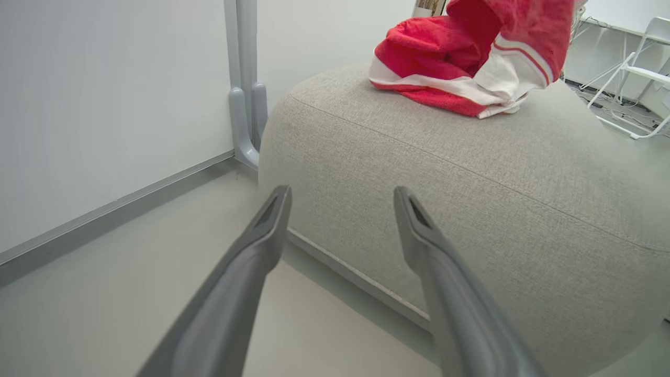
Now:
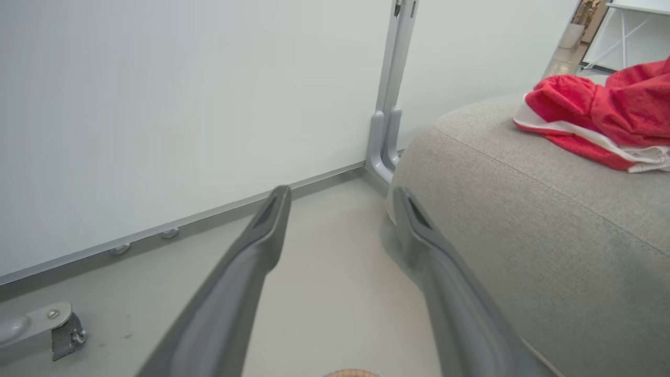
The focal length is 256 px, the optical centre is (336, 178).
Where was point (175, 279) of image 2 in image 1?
out of view
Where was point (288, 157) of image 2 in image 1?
[115, 159]
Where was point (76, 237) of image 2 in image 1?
out of view
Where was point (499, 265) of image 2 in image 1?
[379, 238]
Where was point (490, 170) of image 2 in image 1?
[352, 136]
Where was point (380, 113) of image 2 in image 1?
[238, 90]
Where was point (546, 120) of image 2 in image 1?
[400, 76]
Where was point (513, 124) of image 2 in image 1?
[370, 84]
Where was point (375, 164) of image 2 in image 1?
[246, 152]
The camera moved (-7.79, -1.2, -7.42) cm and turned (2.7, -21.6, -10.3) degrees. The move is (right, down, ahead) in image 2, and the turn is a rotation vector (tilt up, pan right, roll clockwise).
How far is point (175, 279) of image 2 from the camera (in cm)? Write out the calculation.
In image 1: out of view, so can't triangulate
Depth by eye ≈ 52.3 cm
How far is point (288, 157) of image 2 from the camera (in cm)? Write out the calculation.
In image 1: (115, 159)
Lens distortion: too large to triangulate
Depth by eye ≈ 62.9 cm
